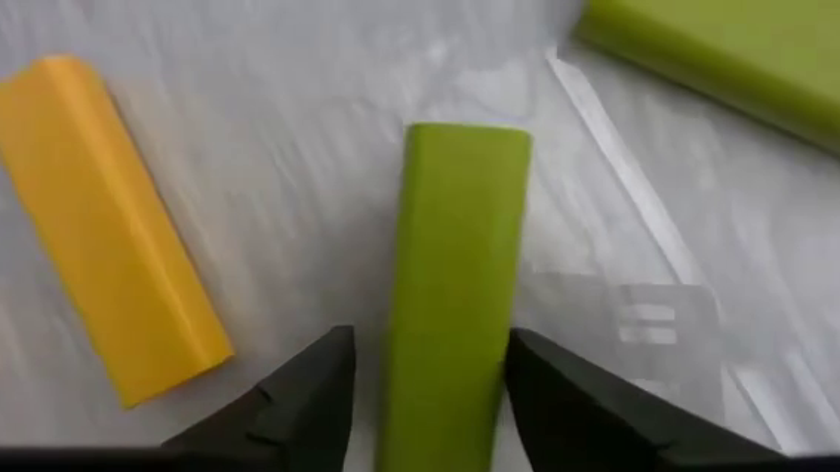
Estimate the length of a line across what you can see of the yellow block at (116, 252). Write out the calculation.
True size ≈ 6.9 cm
Endpoints: (26, 68), (181, 384)
Apparent size = √((181 - 26)² + (384 - 68)²) = 352 px
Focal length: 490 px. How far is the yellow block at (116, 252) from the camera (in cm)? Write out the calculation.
Distance = focal length × true size / apparent size = 490 × 6.9 / 352 = 9.6 cm
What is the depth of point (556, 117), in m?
0.089
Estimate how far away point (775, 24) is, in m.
0.081
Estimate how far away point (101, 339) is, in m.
0.097
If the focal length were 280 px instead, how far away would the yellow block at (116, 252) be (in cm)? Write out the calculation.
Distance = focal length × true size / apparent size = 280 × 6.9 / 352 = 5.5 cm
